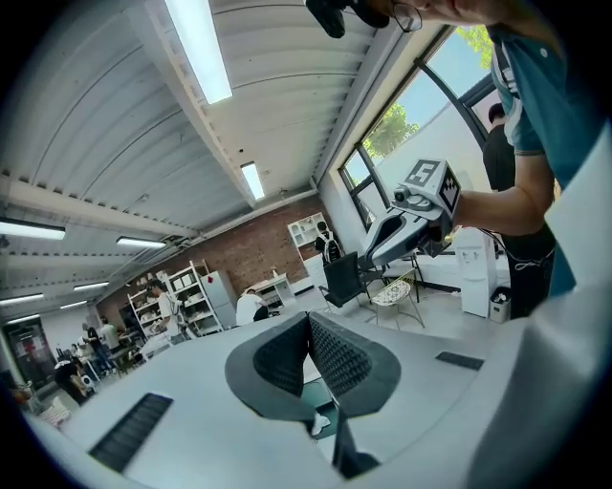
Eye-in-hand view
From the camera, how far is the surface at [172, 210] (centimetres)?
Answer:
~236.0cm
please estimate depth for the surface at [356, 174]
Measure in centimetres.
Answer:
~311.7cm
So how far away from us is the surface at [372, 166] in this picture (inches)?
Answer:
~97.3in
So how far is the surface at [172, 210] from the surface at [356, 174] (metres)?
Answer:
~4.163m
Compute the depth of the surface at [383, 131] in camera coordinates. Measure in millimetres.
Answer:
~1915mm
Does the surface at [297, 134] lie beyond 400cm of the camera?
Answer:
Nope
